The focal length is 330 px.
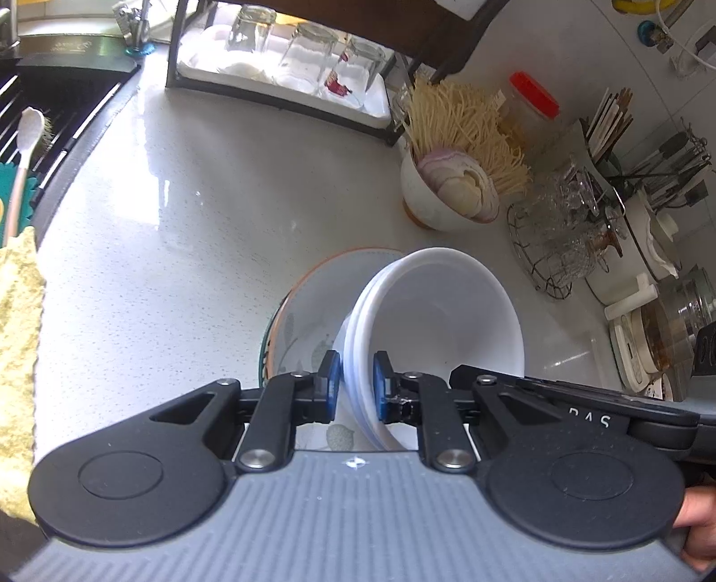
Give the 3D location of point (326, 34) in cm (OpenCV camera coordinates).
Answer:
(-3.7, -29.1, 31.8)

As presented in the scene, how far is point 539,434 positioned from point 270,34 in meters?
0.444

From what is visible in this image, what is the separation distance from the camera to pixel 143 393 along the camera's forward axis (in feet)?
0.577

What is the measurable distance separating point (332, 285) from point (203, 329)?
0.096m

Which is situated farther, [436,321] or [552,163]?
[552,163]

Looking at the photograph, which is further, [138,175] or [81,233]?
[138,175]

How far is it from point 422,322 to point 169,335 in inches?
6.63

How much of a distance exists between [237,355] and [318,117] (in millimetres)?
287

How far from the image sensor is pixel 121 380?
172 millimetres

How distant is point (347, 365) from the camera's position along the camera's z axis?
135 millimetres

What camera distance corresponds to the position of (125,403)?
0.547 ft

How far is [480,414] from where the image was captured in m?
0.088

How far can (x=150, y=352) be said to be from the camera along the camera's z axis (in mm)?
190

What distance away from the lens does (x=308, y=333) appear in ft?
0.695

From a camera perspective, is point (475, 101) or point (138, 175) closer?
point (138, 175)

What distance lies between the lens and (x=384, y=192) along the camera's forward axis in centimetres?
35.9

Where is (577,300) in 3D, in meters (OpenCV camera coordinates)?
(0.369, 0.033, 0.477)
